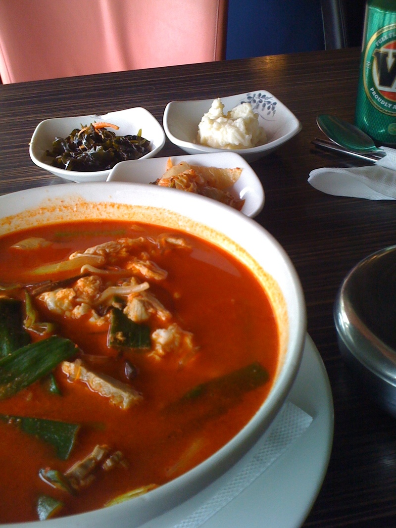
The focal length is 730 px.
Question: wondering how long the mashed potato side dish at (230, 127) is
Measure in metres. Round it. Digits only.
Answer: 0.06

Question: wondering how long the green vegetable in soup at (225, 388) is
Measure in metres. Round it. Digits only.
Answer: 0.06

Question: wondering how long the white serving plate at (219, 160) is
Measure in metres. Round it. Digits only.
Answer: 0.12

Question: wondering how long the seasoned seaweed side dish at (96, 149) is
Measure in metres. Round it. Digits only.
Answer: 0.09

